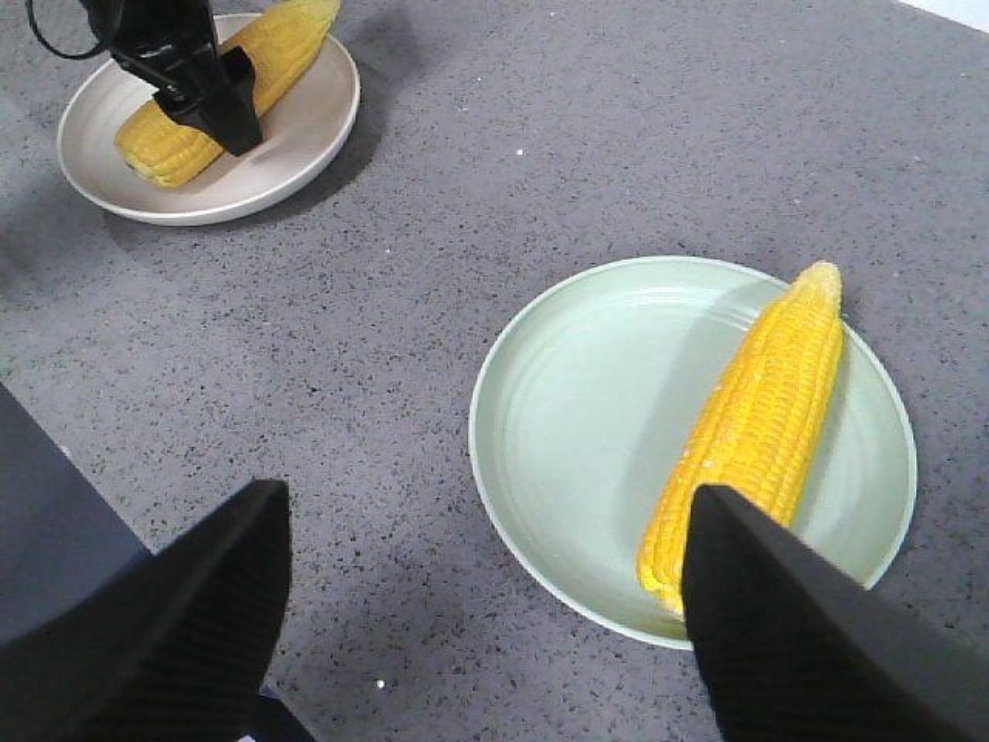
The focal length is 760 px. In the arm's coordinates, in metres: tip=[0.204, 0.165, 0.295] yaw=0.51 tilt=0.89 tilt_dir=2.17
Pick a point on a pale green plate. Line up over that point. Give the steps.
Pale green plate: pixel (587, 402)
Where the gripper would land: (538, 689)
Offset right in the image ~ 0.027 m
Offset up in the image ~ 0.129 m
Image right, in the arm's axes = (cos(yaw), sin(yaw)) = (cos(0.51), sin(0.51)) = (0.873, 0.488)
Image up, in the arm's axes = (-sin(yaw), cos(yaw)) = (-0.488, 0.873)
Move = offset right * image right + offset up * image up = 0.027 * (0.873, 0.488) + 0.129 * (-0.488, 0.873) = (-0.039, 0.126) m
New position = tip + move = (0.204, 0.165) + (-0.039, 0.126) = (0.165, 0.291) m
Distance to move = sqrt((-0.039)**2 + 0.126**2) = 0.132 m
Already lined up (within 0.02 m)? 0.132 >= 0.02, so no
